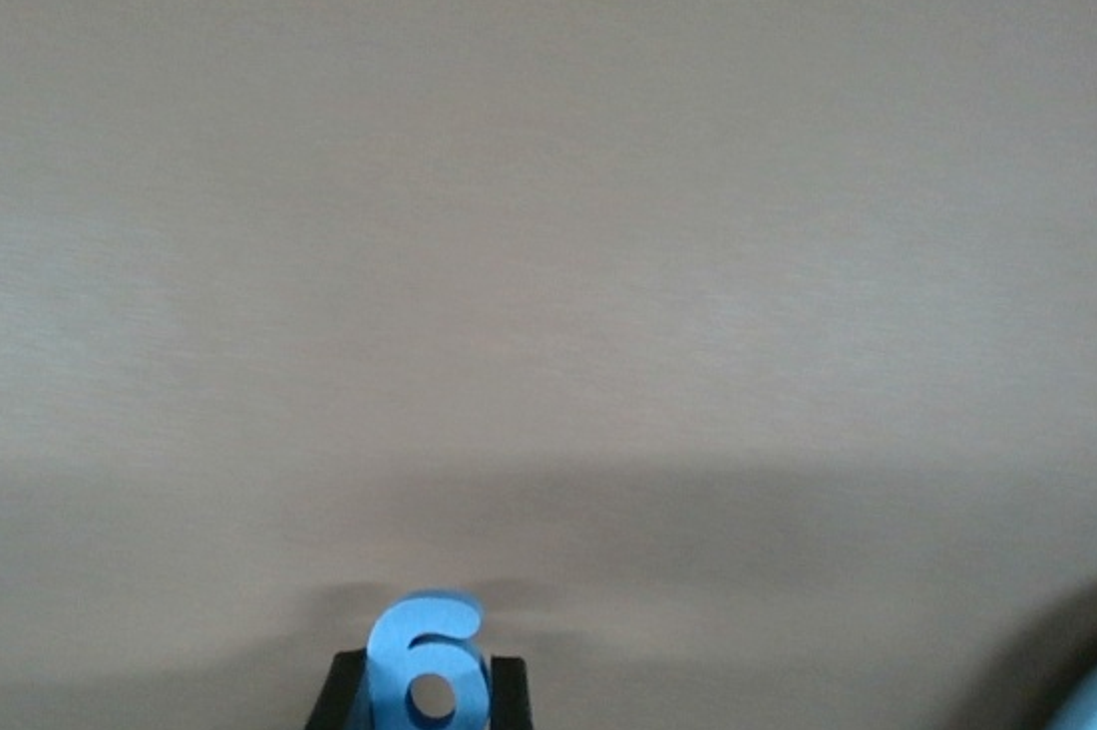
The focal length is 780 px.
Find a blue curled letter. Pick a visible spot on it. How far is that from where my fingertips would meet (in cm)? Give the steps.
Where the fingertips would meet: pixel (428, 723), depth ≈ 16.4 cm
Blue curled letter: pixel (419, 637), depth ≈ 15.5 cm
Forward = object depth - fingertip depth = 15.5 - 16.4 = -0.9 cm
Right of the fingertips ≈ -0.1 cm
Down from the fingertips ≈ -2.1 cm
Distance = sqrt(forward^2 + right^2 + down^2) = sqrt((-0.9)^2 + (-0.1)^2 + (-2.1)^2) = 2.3 cm
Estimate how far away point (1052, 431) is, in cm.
20.8
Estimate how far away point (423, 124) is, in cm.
18.8
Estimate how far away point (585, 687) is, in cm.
19.4
